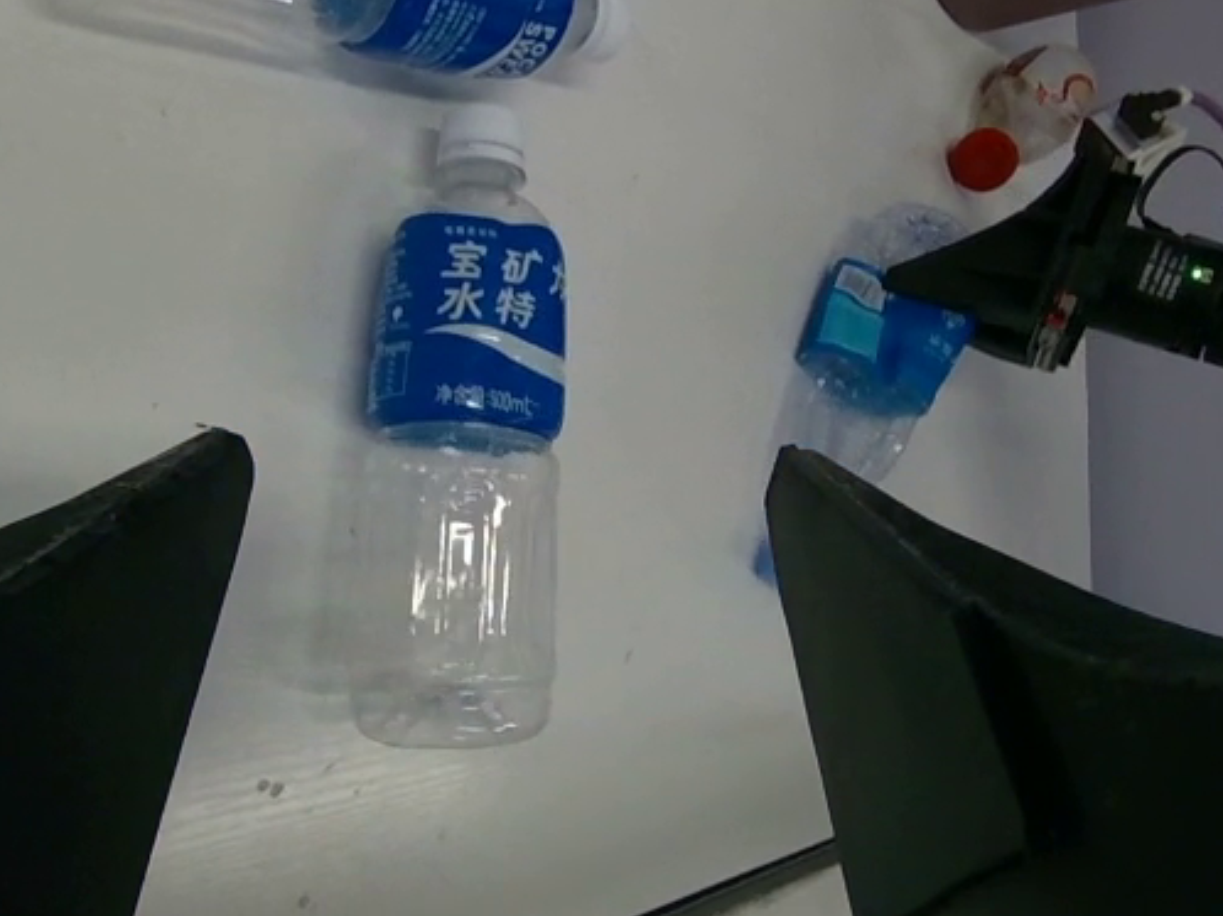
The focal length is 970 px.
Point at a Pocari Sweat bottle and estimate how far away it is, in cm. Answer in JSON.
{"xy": [453, 661], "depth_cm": 34.1}
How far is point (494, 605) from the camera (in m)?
0.351
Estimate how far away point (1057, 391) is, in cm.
74.8
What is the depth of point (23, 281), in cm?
26.3
